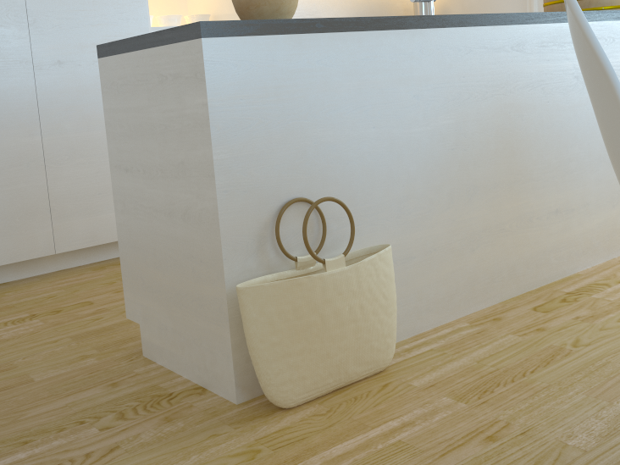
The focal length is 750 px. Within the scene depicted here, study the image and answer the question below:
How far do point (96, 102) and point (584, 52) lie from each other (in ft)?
9.10

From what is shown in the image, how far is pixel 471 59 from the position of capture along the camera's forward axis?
236 cm

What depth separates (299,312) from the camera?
1831 millimetres

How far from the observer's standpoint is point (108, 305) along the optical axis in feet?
9.43

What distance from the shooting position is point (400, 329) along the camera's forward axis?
2.27 meters

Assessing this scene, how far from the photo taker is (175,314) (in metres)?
2.09

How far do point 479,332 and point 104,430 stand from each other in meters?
1.12

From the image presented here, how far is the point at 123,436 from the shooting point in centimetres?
178

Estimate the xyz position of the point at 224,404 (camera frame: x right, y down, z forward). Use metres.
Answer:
(-0.22, 0.43, 1.92)

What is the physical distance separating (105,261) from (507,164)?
203 centimetres

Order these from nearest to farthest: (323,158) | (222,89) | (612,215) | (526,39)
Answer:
(222,89) → (323,158) → (526,39) → (612,215)

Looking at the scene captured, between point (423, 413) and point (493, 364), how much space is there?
1.14 ft

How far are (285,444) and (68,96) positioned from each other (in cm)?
225

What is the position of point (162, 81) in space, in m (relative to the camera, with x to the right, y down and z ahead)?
(-0.39, -0.39, 1.92)

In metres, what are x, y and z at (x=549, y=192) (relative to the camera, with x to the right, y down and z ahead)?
(0.84, -0.14, 2.69)

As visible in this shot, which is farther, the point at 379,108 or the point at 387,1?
the point at 387,1

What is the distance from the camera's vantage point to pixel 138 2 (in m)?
3.52

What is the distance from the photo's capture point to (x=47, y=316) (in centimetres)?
279

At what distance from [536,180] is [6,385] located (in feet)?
6.01

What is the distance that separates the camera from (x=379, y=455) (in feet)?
5.33

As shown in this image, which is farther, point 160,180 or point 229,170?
point 160,180

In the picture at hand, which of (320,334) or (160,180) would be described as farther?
(160,180)

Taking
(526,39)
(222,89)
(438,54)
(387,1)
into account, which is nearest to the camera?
(222,89)
